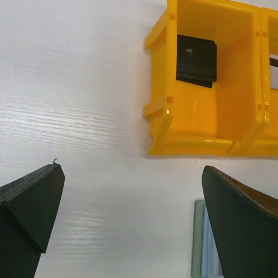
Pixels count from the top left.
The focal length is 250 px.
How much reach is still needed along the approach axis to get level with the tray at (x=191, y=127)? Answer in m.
About 0.149 metres
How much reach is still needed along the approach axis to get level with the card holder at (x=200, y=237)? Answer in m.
About 0.031 metres
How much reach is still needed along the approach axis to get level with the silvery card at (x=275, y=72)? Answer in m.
About 0.255 metres
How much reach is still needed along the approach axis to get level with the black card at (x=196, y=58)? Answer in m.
About 0.224 metres
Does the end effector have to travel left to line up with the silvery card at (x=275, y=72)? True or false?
False
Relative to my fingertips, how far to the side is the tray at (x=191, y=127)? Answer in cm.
7.4 centimetres to the right
